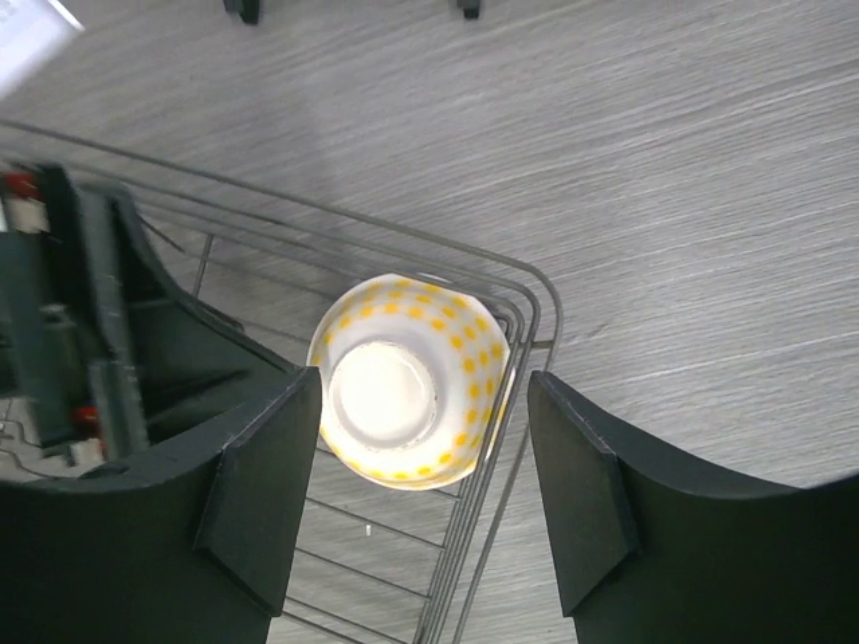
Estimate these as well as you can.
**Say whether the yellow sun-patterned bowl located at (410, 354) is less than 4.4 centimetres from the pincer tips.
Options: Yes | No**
No

